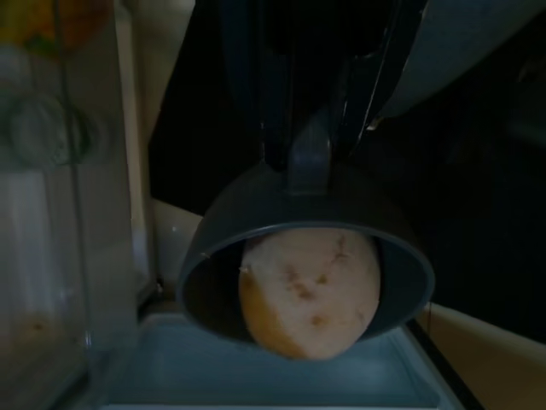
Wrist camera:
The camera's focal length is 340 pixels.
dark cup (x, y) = column 309, row 212
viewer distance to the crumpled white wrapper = Not in the image
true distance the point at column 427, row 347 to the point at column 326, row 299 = 0.518 metres
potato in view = Yes
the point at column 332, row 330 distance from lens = 0.105 metres
